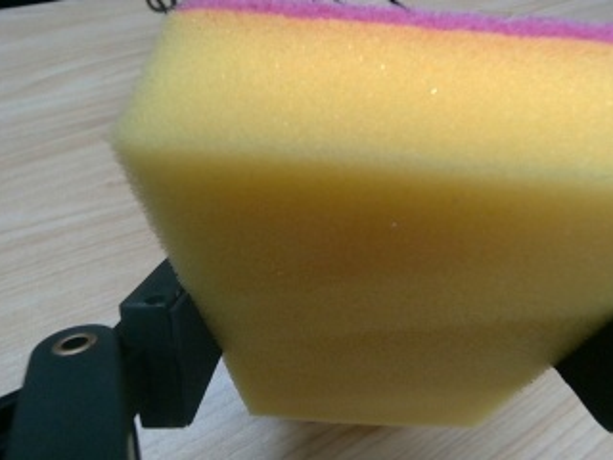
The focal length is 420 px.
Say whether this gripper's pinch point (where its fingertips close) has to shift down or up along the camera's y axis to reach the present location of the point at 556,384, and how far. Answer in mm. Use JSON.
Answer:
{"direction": "down", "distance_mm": 54}

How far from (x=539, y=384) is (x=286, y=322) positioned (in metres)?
0.143

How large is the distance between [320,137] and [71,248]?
0.200 meters

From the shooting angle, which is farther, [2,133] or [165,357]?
[2,133]

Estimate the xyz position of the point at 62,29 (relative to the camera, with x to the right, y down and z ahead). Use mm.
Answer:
(-187, -154, 332)

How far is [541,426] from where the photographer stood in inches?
5.90

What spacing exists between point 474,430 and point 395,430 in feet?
0.096

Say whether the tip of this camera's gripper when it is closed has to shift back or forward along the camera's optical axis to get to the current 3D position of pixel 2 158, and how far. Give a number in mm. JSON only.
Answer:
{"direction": "forward", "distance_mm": 130}

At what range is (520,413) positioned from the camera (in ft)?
0.502

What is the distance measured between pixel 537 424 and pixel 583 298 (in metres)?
0.129

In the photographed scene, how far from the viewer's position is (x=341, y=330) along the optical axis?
0.065 m

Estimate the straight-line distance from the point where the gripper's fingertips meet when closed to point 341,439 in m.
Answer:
0.078

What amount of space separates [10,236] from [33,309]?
4.6 centimetres

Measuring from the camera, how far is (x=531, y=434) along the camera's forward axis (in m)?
0.149

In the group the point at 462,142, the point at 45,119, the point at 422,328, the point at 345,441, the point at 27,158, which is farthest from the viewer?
the point at 45,119

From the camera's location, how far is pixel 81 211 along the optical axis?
217 millimetres

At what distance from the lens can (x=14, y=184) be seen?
9.03 inches

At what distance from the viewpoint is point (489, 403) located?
8.9 centimetres

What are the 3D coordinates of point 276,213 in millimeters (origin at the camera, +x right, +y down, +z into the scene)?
(-3, -2, 44)

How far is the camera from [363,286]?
2.12 inches

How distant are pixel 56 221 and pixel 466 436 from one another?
210mm

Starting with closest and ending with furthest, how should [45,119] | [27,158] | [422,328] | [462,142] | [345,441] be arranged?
[462,142] → [422,328] → [345,441] → [27,158] → [45,119]

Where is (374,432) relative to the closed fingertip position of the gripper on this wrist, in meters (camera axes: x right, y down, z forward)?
(0.007, 0.067, 0.039)

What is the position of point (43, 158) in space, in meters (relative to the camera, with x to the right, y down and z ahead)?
(-0.146, -0.040, 0.242)

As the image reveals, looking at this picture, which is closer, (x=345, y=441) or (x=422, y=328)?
(x=422, y=328)

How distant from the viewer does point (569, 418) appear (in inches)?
5.94

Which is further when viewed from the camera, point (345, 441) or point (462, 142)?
point (345, 441)
